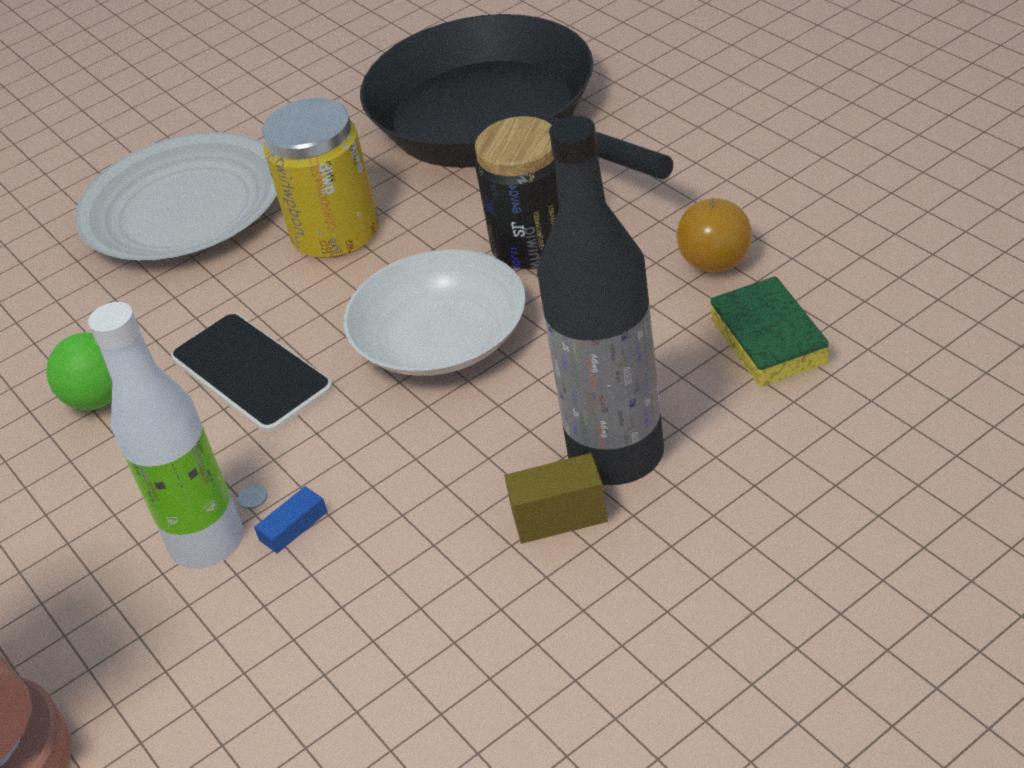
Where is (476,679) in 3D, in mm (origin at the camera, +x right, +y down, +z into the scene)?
(-25, 204, 1037)

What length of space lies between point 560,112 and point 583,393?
0.455 meters

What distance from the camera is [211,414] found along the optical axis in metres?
1.274

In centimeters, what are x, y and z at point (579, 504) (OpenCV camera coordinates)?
(5.0, 8.9, 110.3)

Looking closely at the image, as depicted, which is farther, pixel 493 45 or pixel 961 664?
pixel 493 45

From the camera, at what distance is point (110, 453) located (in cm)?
125.6

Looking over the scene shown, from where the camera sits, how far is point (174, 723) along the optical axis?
104.6cm

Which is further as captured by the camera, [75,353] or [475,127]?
[475,127]

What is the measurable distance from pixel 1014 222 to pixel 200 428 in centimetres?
72.0

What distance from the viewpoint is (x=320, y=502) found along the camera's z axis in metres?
1.159

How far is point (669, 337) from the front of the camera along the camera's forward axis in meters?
1.262

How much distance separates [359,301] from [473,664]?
39.0cm

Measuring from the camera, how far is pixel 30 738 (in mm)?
1011

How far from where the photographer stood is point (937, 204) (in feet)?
4.394

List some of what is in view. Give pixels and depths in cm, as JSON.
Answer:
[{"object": "jar", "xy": [517, 188], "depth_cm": 128.6}]

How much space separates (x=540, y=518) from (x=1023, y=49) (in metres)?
0.762

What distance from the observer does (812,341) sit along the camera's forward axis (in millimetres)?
1197
